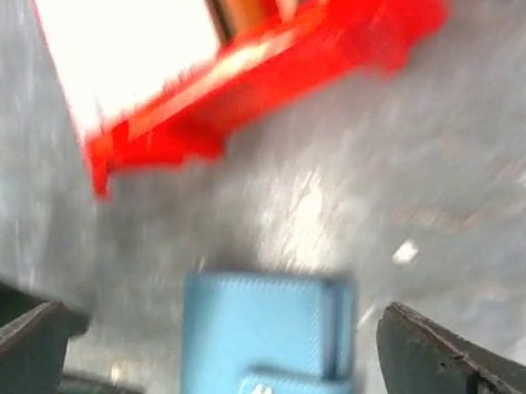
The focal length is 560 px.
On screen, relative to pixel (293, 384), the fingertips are higher.
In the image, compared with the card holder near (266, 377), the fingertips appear higher.
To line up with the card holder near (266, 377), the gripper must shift right.
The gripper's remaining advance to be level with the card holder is 0.031 metres.
